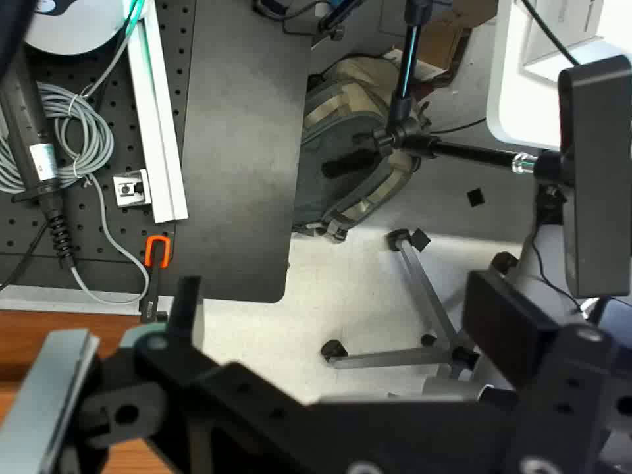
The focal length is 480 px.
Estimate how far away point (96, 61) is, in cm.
53.7
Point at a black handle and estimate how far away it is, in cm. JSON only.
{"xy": [27, 121], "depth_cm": 49.0}
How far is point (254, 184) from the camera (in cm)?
58.8
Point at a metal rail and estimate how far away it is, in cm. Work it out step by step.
Location: (155, 119)
Opposite edges: (137, 114), (171, 109)
Apparent size = √((171 - 137)² + (114 - 109)²) = 34 px
Real size ≈ 3.8 cm
Depth = focal length × real size / apparent size = 480 × 3.8 / 34 = 53.6 cm
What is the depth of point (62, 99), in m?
0.527
